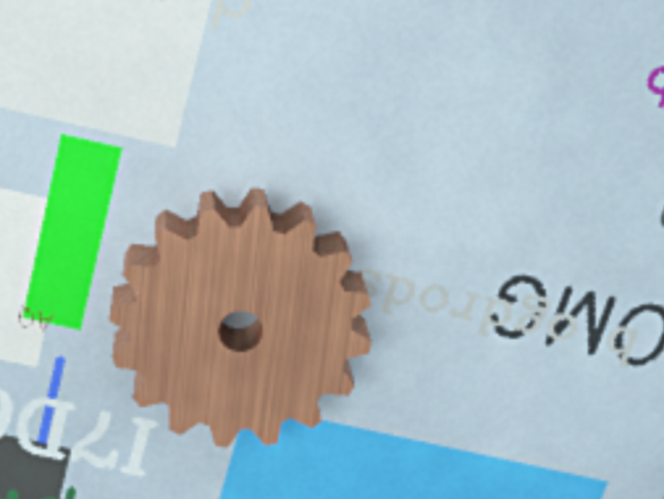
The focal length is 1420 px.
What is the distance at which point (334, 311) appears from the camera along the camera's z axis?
187 mm

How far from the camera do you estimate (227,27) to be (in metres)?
0.181

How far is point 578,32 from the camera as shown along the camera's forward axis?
18.6cm

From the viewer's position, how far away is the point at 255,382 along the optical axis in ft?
0.622

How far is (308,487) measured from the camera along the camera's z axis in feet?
0.673

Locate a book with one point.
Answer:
[366, 66]

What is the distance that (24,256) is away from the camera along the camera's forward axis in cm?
18.9

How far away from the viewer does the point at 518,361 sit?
201 millimetres

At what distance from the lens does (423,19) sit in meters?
0.183

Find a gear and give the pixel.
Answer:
[221, 282]
